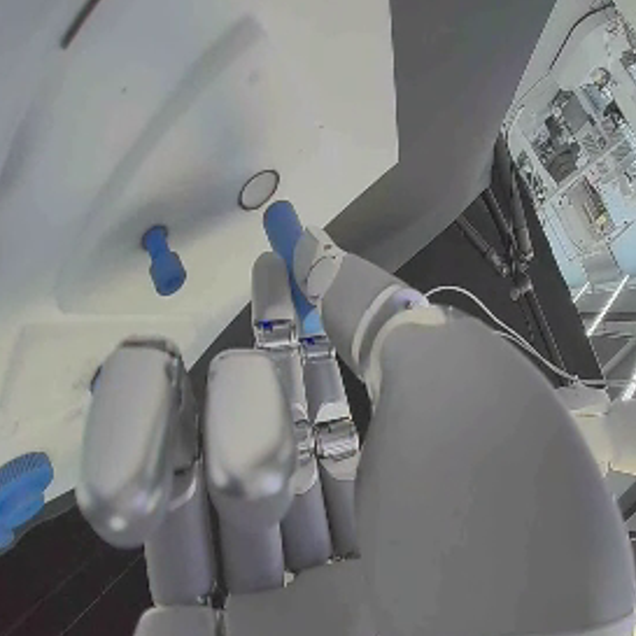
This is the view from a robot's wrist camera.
### Give me the range from the camera to point (x=324, y=161). I need it in cm.
About 16.9 cm.

### In this image, is point (x=464, y=115) over 40 cm away from the camera? Return a boolean.
False

### Please report the distance between the lens and point (x=238, y=222). I need it in cm.
Roughly 15.9 cm from the viewpoint.

### Not the pixel distance, the real one: how far is point (x=380, y=136) from point (x=213, y=166), in cm?
Somewhere around 10.9 cm.

### Give me the depth of point (x=380, y=136). I need it in cm.
I'd say 18.3 cm.

